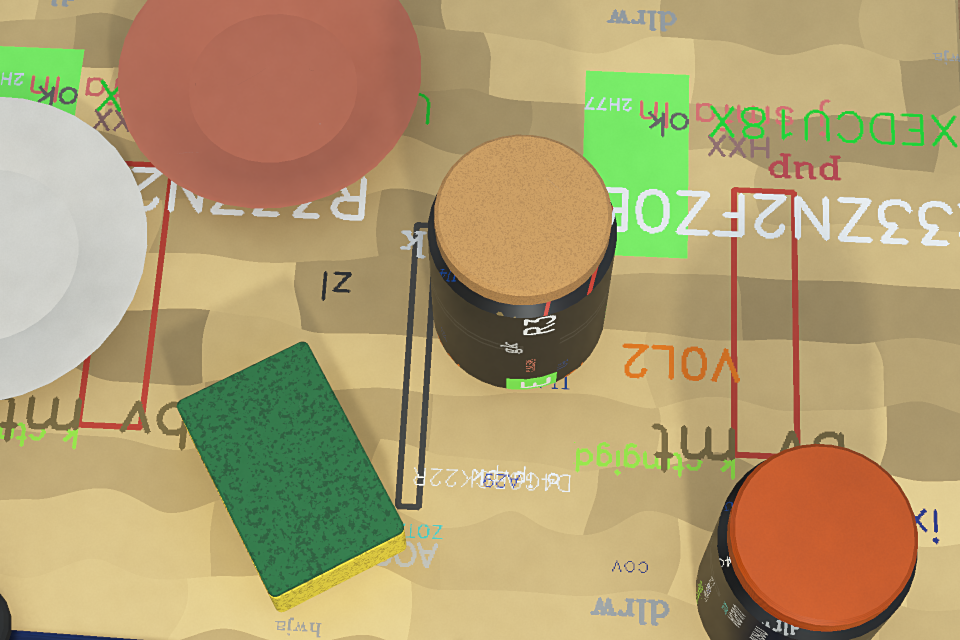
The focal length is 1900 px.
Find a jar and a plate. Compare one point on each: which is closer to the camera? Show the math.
Jar: pixel (808, 550), depth ≈ 81.9 cm
Plate: pixel (268, 94), depth ≈ 103.2 cm
Depths: 81.9 < 103.2
Closer to the camera: jar
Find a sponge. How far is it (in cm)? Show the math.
Location: (293, 476)
Edge pixels: (241, 370), (346, 579)
Size in pixels = √((346 - 241)² + (579 - 370)²) = 234 px
Real size ≈ 11.5 cm
Distance = focal length × real size / size in pixels = 1900 × 11.5 / 234 = 93.4 cm
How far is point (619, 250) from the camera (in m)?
1.00
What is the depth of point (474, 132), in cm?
102.8
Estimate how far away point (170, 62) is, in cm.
103.3
